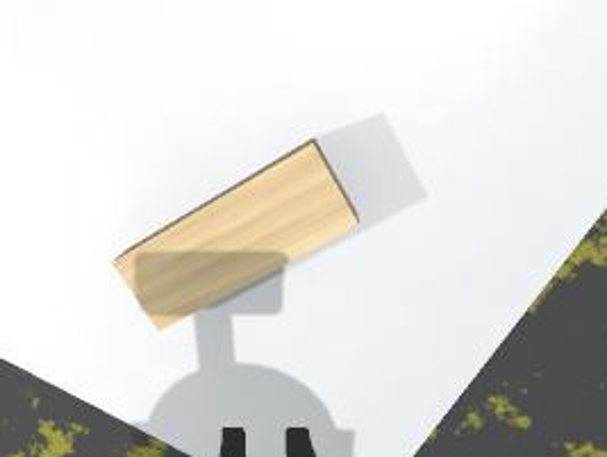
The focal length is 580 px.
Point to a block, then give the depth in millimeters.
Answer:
[239, 235], 258 millimeters

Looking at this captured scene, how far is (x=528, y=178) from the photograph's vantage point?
268 mm

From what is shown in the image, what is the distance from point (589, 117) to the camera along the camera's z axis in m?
0.260

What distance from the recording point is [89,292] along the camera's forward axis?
29.2 cm

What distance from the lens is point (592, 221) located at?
272 millimetres

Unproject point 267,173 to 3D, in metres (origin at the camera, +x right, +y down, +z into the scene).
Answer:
(-0.017, -0.023, 0.250)

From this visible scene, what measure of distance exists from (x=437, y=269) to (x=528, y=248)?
0.129ft

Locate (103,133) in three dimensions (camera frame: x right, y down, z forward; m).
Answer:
(-0.096, -0.046, 0.269)

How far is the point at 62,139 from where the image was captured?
0.270 meters

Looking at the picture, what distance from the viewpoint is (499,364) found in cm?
29.4

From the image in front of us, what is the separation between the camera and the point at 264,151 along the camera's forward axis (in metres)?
0.269

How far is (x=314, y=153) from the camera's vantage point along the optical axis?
24.7cm
